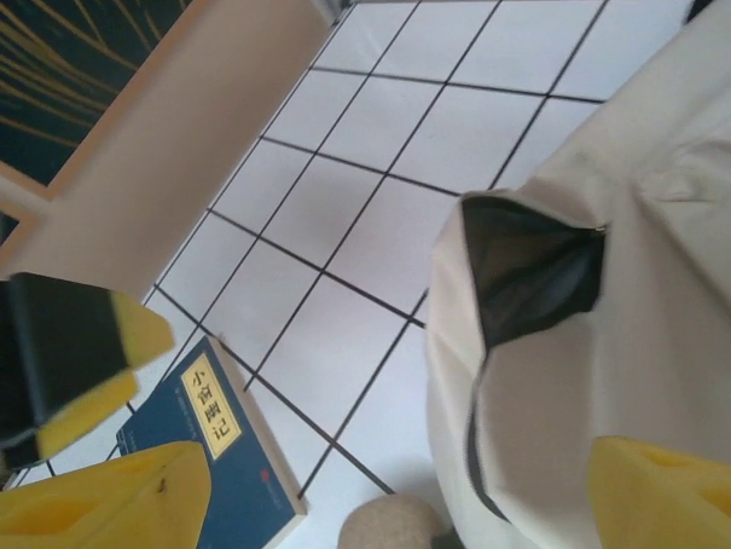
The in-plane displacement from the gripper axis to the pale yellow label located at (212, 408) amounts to 0.142m to the left and 0.181m down.
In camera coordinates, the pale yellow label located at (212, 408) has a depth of 0.379m.
